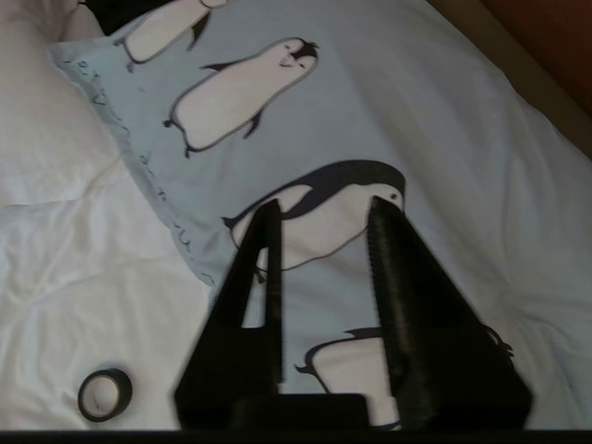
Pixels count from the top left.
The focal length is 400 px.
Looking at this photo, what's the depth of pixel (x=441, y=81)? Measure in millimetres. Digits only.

286

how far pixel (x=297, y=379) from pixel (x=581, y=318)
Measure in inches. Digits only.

6.9

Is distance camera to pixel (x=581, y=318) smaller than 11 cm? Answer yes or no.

no

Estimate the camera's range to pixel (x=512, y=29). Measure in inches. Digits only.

18.0

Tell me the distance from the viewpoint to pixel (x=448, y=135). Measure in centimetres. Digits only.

26.5

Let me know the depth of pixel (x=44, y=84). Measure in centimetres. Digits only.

53.7

